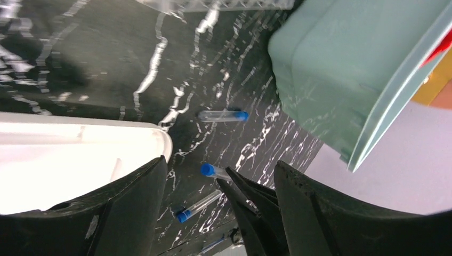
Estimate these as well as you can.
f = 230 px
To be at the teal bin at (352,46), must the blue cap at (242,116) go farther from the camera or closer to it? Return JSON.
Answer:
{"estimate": "closer"}
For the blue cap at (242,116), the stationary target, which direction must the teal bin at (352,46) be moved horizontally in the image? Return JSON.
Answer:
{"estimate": "left"}
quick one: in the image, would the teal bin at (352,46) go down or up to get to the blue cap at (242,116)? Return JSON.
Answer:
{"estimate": "down"}
